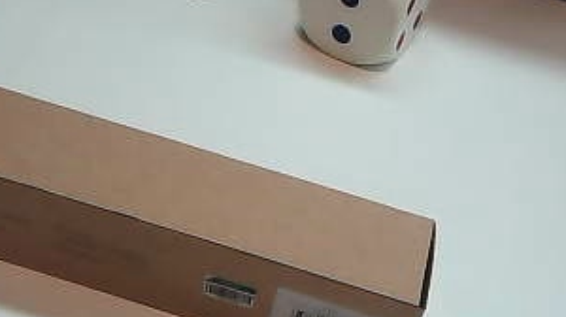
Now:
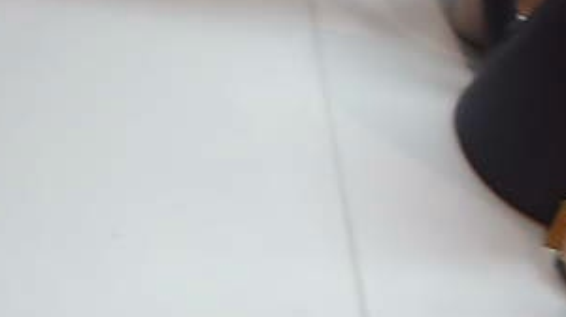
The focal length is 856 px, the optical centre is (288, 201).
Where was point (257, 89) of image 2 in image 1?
out of view
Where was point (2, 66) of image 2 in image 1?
[550, 132]
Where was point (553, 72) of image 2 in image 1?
out of view
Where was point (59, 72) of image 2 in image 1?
out of view
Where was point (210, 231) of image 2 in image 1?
out of view
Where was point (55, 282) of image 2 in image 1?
out of view
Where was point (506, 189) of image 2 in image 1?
out of view
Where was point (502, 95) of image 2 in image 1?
out of view
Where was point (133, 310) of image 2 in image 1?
out of view
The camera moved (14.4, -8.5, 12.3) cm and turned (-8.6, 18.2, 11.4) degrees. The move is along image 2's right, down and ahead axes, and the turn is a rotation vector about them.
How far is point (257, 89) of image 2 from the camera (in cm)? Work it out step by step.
In image 1: out of view, so can't triangulate
Depth ≈ 59.2 cm
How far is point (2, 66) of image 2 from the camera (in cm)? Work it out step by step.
In image 1: (550, 132)
Lens distortion: small
Without the rotation = (550, 132) rotated by (8.6, -18.2, -11.4) degrees = (244, -18)
Parallax in x = 244 − 2 = 242 px
Pixels from centre = 244 − 288 = -44 px
Depth = (focal length × move right − pixels from centre × move ahead) ÷ parallax = (856 × 14.4 − (-44) × 12.3) ÷ 242 = (12326.4 − (-541.2)) ÷ 242 = 12867.6 ÷ 242 = 53.2 cm
